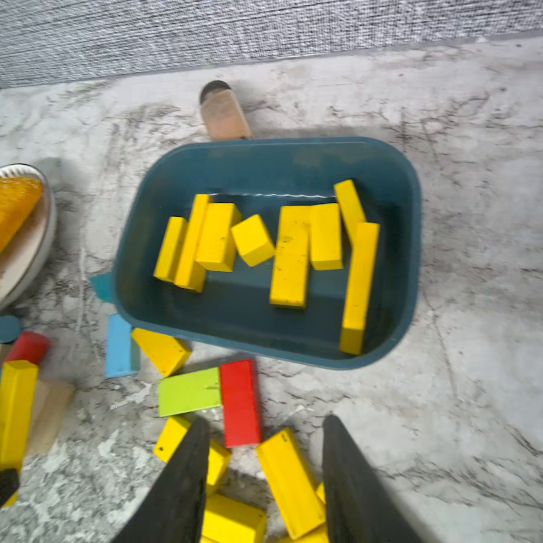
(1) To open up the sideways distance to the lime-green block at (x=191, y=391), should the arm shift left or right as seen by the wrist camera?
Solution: Right
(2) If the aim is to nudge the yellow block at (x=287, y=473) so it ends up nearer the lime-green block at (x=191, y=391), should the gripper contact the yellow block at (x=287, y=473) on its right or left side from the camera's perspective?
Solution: Right
